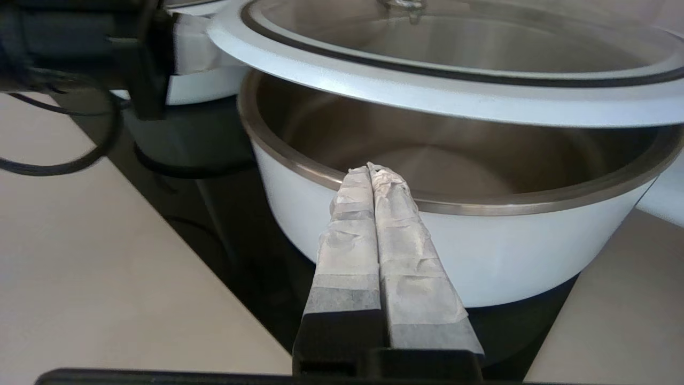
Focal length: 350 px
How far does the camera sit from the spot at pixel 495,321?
23.2 cm

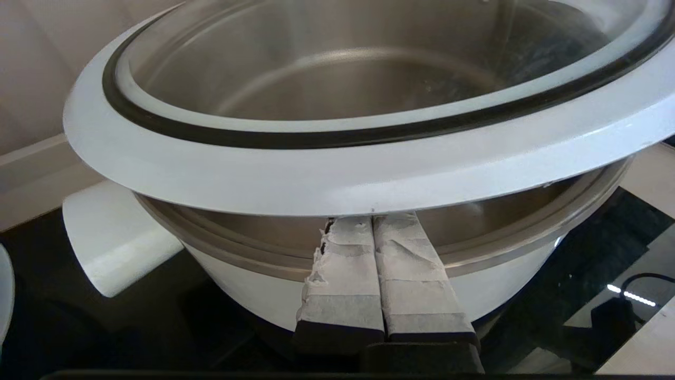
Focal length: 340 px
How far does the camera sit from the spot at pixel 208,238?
13.8 cm

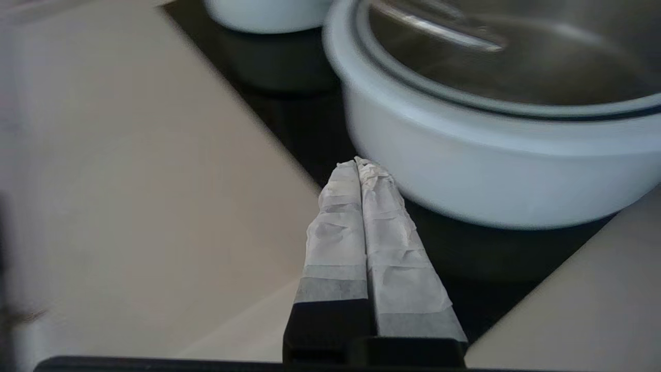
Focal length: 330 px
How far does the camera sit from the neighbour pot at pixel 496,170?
23.4 cm

